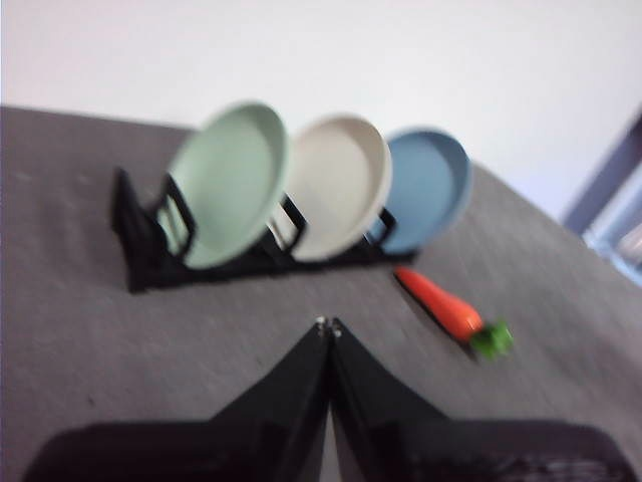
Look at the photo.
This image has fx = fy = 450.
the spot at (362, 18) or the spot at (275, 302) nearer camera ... the spot at (275, 302)
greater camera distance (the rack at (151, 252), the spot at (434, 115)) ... the spot at (434, 115)
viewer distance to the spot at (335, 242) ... 0.538 m
